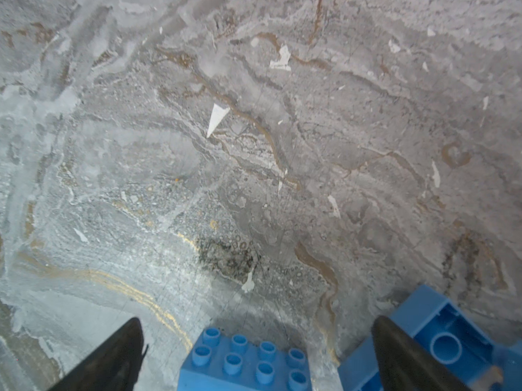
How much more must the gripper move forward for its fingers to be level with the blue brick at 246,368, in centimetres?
About 0.6 centimetres along the axis.
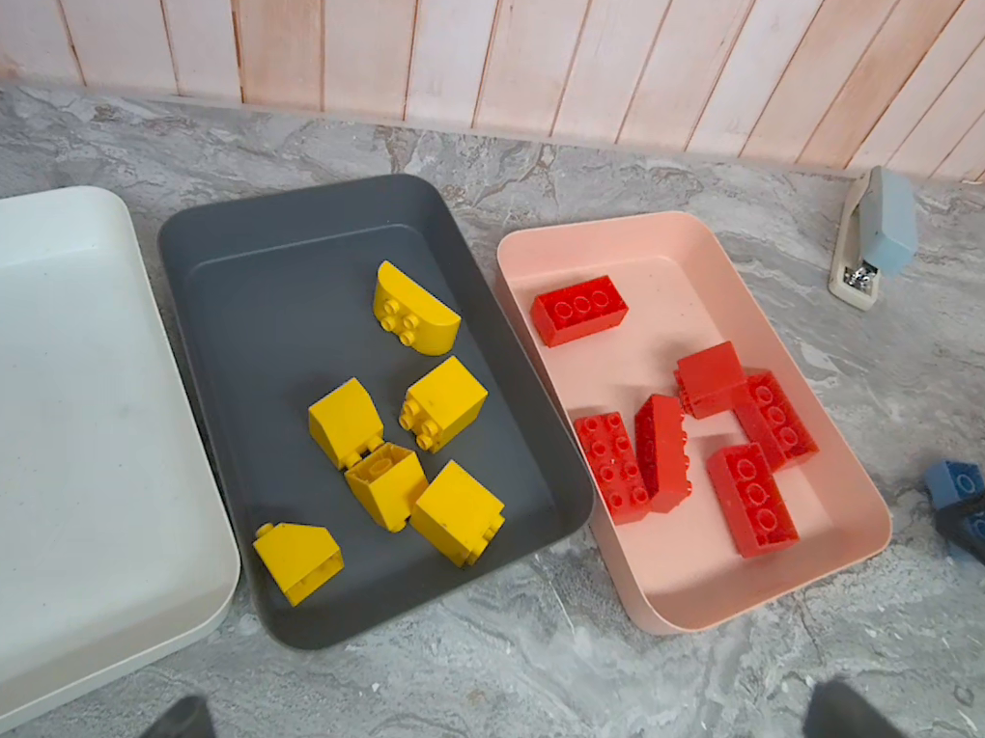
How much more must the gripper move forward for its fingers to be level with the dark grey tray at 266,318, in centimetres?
About 33.1 centimetres along the axis.
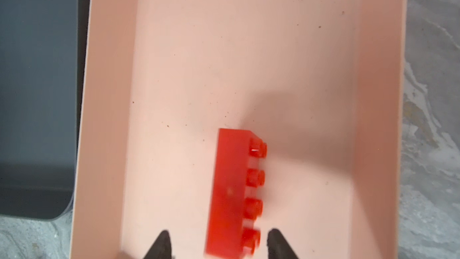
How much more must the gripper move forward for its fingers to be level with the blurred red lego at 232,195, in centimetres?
About 2.6 centimetres along the axis.
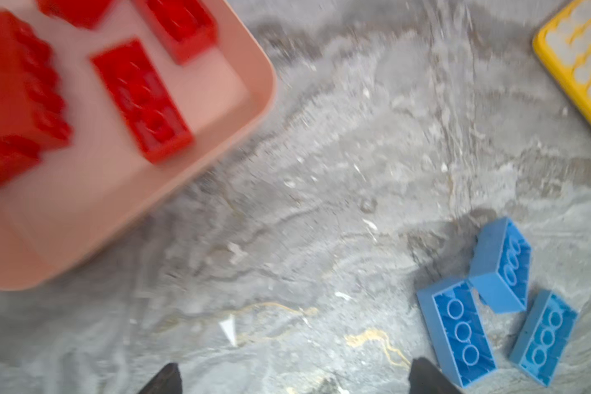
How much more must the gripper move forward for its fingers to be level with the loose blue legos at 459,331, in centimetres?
About 8.6 centimetres along the axis.
